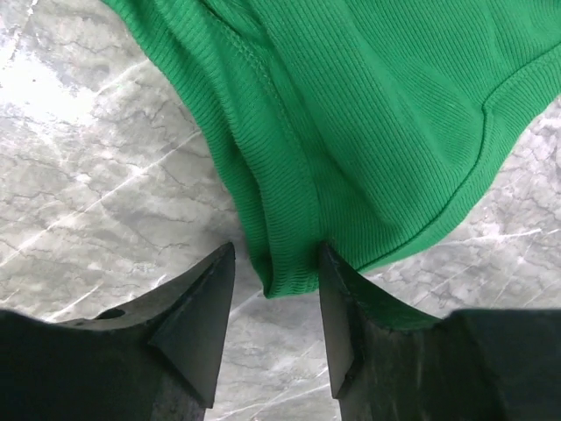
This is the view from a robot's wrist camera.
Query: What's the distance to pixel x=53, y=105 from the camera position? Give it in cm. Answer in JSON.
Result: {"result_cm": 11.0}
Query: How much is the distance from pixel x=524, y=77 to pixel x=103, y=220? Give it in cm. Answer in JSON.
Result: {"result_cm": 18.6}
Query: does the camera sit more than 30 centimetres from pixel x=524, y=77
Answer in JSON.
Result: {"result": false}
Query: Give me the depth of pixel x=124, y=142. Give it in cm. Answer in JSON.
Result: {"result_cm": 12.1}
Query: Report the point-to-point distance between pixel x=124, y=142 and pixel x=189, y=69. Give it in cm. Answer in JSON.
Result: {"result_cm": 3.5}
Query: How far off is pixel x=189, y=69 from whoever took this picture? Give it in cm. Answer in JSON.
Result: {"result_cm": 11.1}
